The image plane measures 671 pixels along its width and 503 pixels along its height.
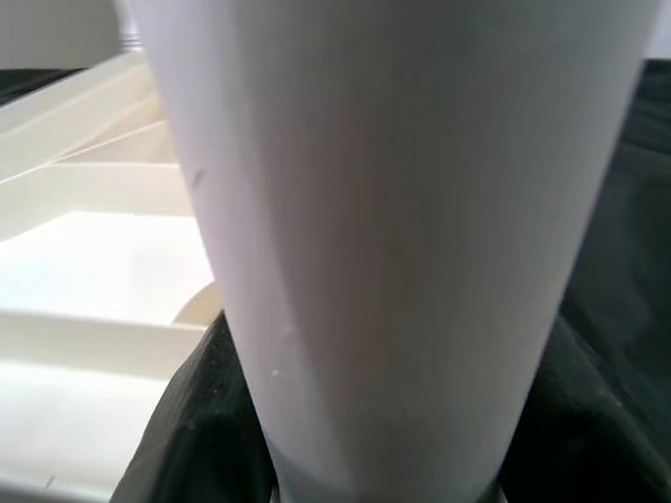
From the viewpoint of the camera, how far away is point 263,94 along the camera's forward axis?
0.044 m

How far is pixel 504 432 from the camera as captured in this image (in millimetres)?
58

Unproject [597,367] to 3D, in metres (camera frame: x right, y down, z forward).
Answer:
(0.037, 0.017, 0.060)

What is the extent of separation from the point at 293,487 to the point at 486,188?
5.1 centimetres

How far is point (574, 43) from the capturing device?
0.043 metres

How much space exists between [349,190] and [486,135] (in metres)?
0.016

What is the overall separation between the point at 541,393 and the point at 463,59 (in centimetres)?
4.5

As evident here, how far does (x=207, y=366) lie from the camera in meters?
0.062

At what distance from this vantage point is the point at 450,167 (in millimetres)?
46

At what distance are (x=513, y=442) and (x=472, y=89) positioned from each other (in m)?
0.048

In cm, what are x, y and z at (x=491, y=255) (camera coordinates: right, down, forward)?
(1.9, 0.1, 5.2)

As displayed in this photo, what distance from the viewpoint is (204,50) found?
0.146 ft

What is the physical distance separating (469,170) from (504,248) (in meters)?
0.012

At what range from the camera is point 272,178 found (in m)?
0.048

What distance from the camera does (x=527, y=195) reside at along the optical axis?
5.0cm

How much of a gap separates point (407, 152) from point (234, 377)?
0.130 feet

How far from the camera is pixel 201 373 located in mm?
61

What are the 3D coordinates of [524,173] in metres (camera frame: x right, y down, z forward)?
(0.021, -0.008, 0.048)
